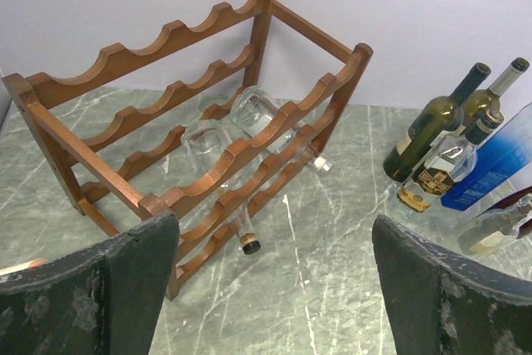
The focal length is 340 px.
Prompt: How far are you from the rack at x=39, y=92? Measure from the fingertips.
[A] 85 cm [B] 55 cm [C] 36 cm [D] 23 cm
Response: C

